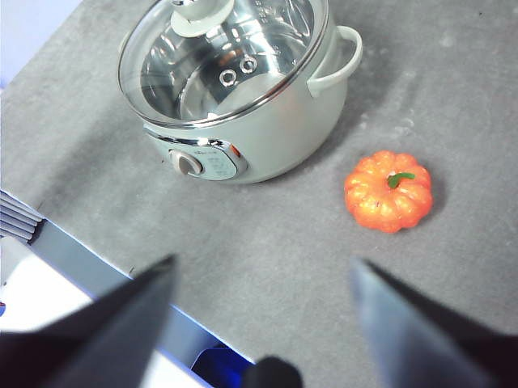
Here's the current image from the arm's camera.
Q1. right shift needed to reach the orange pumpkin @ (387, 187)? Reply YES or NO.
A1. YES

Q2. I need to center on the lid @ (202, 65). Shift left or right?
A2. left

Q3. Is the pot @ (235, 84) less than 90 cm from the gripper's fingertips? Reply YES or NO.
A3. YES

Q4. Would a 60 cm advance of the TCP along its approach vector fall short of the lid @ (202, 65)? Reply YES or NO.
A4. NO

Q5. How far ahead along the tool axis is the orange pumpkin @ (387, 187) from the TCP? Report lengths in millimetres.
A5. 215 mm

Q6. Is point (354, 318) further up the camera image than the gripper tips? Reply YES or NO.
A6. NO

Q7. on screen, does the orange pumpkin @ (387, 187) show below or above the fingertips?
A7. above

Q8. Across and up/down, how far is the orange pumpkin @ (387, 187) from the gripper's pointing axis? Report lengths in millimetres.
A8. 118 mm to the right, then 51 mm down

